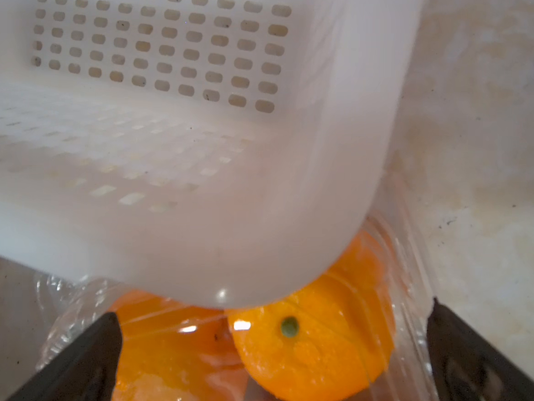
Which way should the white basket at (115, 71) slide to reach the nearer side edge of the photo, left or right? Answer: left
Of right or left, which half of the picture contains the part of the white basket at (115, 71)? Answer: left
